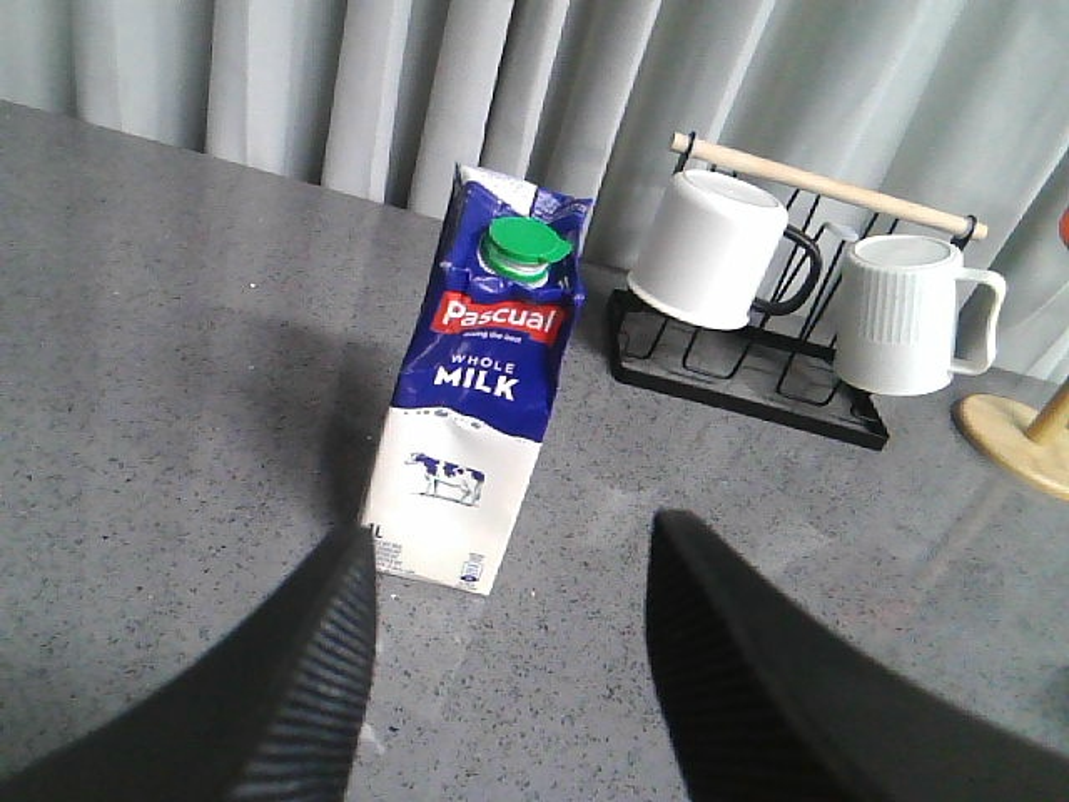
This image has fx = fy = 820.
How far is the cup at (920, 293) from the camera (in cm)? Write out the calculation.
Physical span ≈ 11.4 cm
Endpoints: (915, 394), (924, 236)
Apparent span = sqrt((924 - 915)^2 + (394 - 236)^2) = 158 px
Depth = focal length * physical span / apparent span = 820 * 11.4 / 158 = 59.2 cm
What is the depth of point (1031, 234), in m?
0.79
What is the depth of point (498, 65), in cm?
72.3
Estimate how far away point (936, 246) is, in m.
0.59
